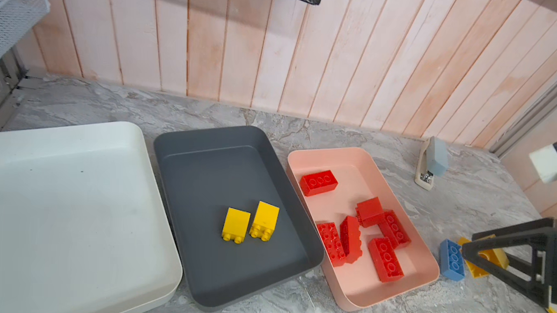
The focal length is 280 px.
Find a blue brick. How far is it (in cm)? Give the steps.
Position in the image: (452, 263)
Endpoints: (451, 241), (452, 280)
Span in pixels = sqrt((452 - 451)^2 + (280 - 241)^2) = 39 px
Physical span ≈ 6.6 cm
Depth = focal length * physical span / span in pixels = 280 * 6.6 / 39 = 47.4 cm
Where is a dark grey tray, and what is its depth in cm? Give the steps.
Position in the image: (221, 169)
Endpoints: (199, 130), (265, 289)
Span in pixels = sqrt((265 - 199)^2 + (289 - 130)^2) = 172 px
Physical span ≈ 26.6 cm
Depth = focal length * physical span / span in pixels = 280 * 26.6 / 172 = 43.3 cm
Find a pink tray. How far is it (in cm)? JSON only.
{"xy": [358, 289], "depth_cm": 42.0}
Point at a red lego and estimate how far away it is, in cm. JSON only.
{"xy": [383, 254], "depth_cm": 45.0}
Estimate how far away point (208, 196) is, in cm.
43.6
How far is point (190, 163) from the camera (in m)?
0.46
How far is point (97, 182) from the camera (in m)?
0.39
